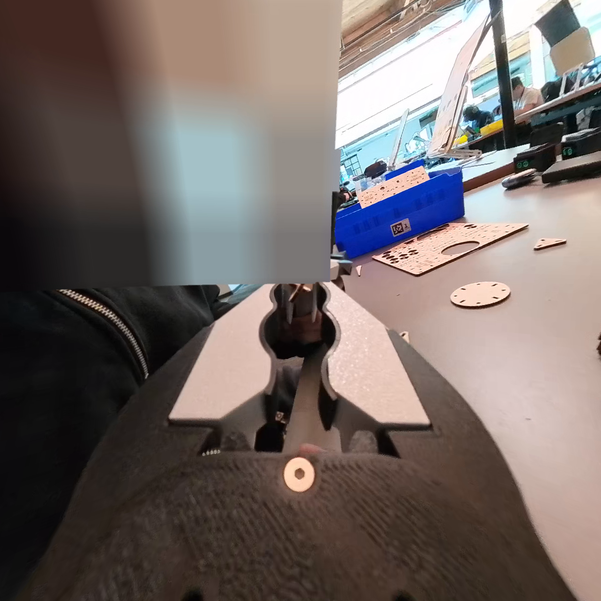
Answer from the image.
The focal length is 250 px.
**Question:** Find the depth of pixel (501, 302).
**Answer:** 252 mm

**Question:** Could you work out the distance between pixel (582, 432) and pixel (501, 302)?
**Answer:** 146 mm

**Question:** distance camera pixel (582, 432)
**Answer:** 133 mm

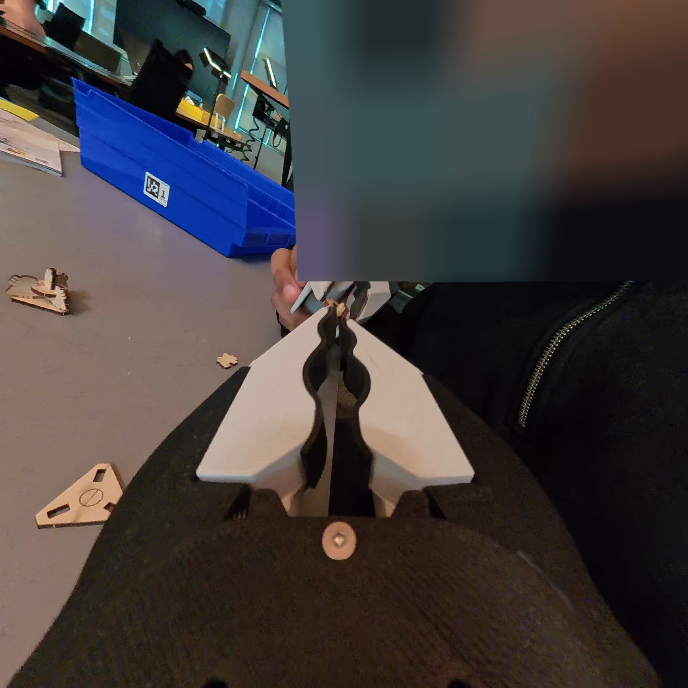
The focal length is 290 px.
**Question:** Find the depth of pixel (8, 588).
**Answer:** 96 mm

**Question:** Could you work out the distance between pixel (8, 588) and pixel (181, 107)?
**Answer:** 4134 mm

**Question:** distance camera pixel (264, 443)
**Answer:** 71 mm

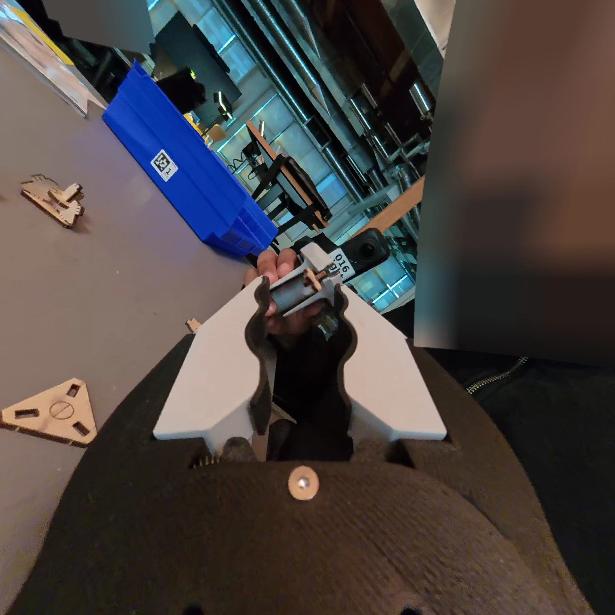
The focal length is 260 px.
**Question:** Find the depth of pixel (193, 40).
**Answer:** 4780 mm

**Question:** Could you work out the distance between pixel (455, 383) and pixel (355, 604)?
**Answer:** 57 mm

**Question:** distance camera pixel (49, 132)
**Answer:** 247 mm

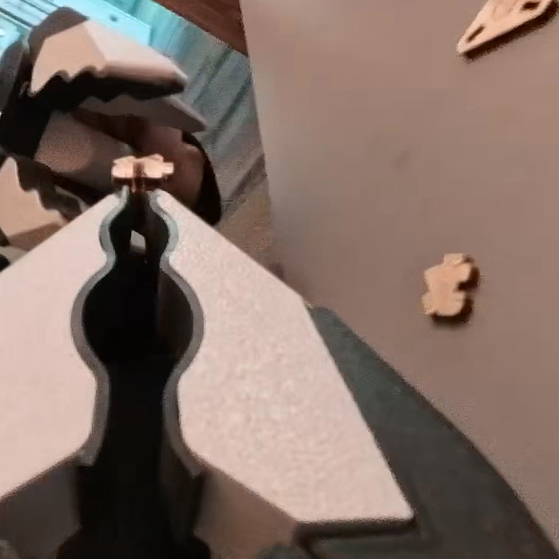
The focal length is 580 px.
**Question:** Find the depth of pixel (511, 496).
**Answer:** 77 mm

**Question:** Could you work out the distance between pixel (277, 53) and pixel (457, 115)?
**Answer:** 186 mm

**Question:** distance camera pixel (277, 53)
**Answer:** 343 mm

